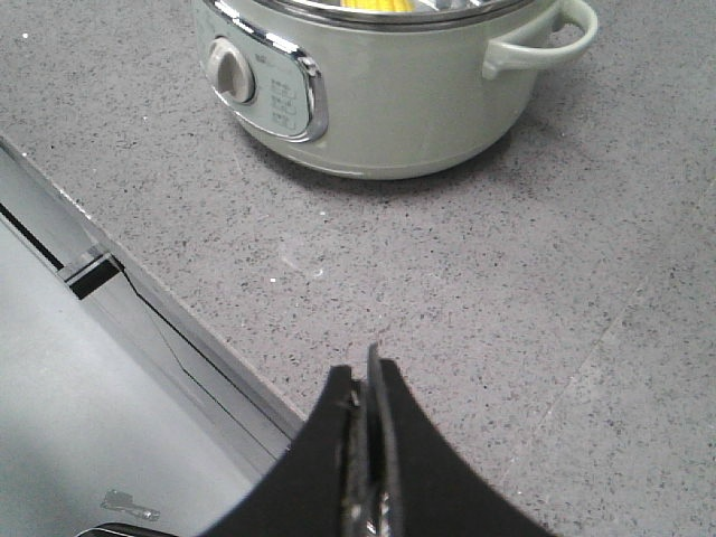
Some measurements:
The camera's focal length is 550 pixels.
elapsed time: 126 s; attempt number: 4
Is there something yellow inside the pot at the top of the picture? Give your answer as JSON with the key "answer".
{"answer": "yes"}
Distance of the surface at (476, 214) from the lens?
391 millimeters.
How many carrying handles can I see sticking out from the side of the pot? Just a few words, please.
One handle
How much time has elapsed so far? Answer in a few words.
126 seconds
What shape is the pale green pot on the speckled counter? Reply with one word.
Round
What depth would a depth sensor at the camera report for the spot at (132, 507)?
985 millimeters.
